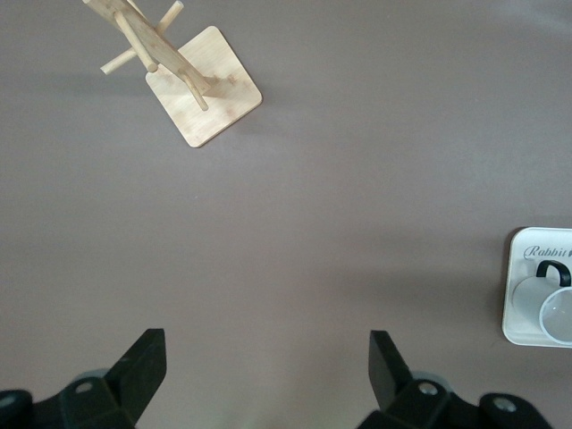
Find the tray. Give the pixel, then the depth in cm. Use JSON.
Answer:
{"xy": [513, 320], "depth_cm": 63.6}

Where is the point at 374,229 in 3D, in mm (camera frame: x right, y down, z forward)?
(159, 20, 641)

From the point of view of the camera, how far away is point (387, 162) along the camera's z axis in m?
0.627

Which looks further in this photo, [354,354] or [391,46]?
[354,354]

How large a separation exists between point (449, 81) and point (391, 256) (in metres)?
0.326

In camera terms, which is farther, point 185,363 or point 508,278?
point 185,363

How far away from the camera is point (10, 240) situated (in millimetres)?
683

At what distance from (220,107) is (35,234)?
447mm

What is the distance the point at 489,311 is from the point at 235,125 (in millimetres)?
586

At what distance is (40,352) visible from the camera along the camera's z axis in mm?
704

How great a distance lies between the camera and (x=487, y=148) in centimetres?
61.4

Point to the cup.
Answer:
(554, 305)

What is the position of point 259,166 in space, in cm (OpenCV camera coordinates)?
(-5.4, -9.5, 64.1)

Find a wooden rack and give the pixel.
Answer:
[183, 80]

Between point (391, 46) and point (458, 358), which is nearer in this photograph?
point (391, 46)

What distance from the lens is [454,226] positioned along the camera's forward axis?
0.631 m

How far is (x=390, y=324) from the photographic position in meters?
0.657

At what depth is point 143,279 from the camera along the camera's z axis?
0.676m

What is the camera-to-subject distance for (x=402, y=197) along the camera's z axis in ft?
2.072

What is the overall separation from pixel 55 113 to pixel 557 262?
951 mm
